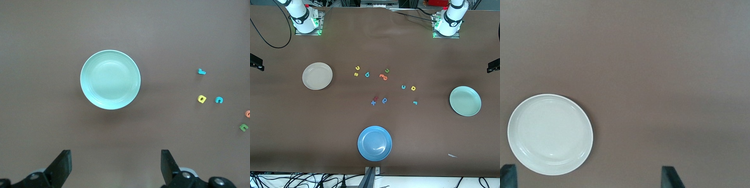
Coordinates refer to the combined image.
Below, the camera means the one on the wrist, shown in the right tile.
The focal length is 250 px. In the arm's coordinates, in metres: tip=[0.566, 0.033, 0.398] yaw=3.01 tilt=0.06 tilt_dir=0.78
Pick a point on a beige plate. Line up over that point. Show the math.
Beige plate: pixel (549, 134)
Where the gripper would land: (607, 79)
Error right in the image ≈ -0.138 m
Error up in the image ≈ -0.130 m
Image right, in the arm's axes = (cos(yaw), sin(yaw)) = (cos(3.01), sin(3.01)) = (-0.991, 0.131)
Image up, in the arm's axes = (-sin(yaw), cos(yaw)) = (-0.131, -0.991)
Move = error right * image right + error up * image up = -0.138 * (-0.991, 0.131) + (-0.130) * (-0.131, -0.991) = (0.154, 0.111) m
Goal = tip + move = (0.566, 0.033) + (0.154, 0.111) = (0.720, 0.144) m
Distance to move = sqrt(0.154^2 + 0.111^2) = 0.190 m
Lined up before moving (within 0.02 m)? 0.190 >= 0.02, so no
